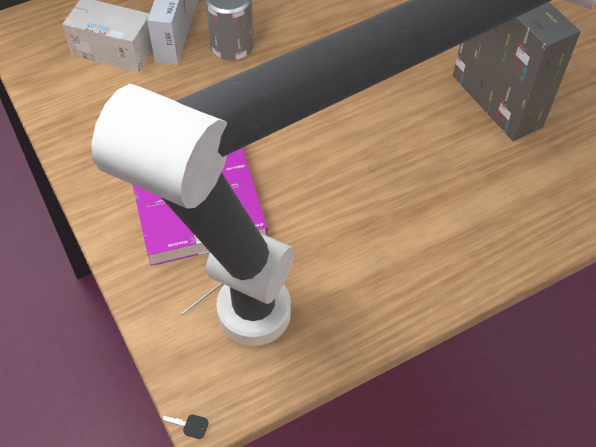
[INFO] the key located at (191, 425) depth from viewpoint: 101.3 centimeters
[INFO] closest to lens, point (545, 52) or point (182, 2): Point (545, 52)
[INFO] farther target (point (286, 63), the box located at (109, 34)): The box located at (109, 34)
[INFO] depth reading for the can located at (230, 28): 130.7 centimeters
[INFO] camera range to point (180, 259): 115.2 centimeters
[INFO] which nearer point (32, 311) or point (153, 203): Point (153, 203)
